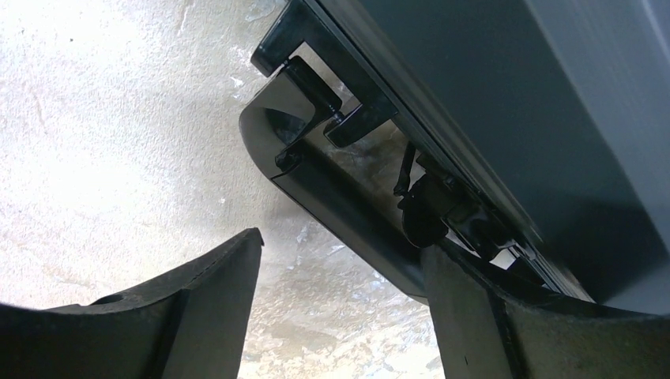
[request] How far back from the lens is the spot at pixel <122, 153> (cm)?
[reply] 13.9 cm
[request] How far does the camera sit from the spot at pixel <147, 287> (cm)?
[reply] 8.4 cm
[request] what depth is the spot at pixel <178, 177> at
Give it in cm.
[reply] 14.6 cm
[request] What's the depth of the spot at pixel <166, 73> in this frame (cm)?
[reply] 13.0 cm
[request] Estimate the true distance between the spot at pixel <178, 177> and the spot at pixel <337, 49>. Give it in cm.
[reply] 9.9 cm
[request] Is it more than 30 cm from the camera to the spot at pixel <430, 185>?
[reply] no
